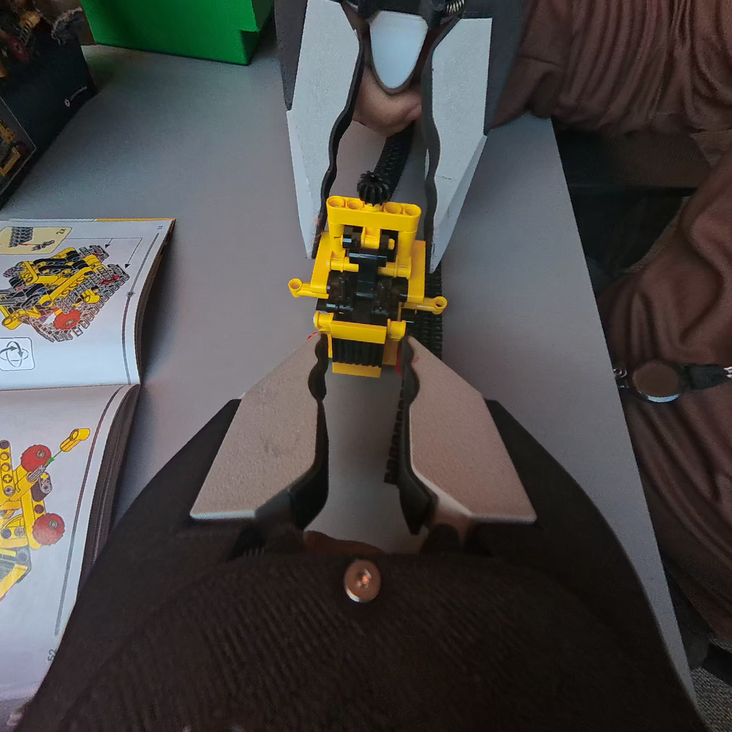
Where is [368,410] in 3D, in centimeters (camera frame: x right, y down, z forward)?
(0.1, 2.4, 16.7)

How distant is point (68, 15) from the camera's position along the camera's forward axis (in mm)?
192

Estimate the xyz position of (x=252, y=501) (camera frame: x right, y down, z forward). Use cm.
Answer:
(-2.4, 2.9, 6.5)

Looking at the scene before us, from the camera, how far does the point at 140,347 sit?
16.3cm

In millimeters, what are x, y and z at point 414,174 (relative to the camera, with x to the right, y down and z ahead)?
(38, -150, 242)

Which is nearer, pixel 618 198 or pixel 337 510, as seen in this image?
pixel 337 510

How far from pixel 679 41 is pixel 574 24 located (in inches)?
3.69

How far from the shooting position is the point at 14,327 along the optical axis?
15.3 cm

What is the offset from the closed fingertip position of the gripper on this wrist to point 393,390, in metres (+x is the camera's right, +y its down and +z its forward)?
(0.016, 0.029, 0.020)

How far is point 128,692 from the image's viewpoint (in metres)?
0.039

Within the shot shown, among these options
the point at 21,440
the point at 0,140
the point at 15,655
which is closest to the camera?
the point at 15,655

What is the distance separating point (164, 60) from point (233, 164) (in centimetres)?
15.3

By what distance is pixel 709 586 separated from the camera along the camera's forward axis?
262 millimetres

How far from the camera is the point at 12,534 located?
12.3 cm

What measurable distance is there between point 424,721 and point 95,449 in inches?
6.28

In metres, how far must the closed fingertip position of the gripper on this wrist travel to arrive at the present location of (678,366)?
0.228

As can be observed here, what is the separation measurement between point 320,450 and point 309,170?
13.4cm

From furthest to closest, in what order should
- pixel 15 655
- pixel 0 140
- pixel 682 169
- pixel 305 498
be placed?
pixel 682 169 > pixel 0 140 > pixel 15 655 > pixel 305 498

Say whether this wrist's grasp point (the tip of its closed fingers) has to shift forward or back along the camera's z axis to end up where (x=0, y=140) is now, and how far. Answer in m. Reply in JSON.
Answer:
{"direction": "forward", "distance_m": 0.040}

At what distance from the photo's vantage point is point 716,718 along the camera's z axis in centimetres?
70.2

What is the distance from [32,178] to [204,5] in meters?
0.191

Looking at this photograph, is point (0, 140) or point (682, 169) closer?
point (0, 140)

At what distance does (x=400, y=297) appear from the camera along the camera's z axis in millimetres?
145

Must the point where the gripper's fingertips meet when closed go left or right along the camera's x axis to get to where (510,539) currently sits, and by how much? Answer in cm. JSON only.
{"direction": "right", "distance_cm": 2.8}

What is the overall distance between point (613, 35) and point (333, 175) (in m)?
0.281

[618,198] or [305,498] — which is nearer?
[305,498]

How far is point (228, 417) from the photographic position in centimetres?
8.7
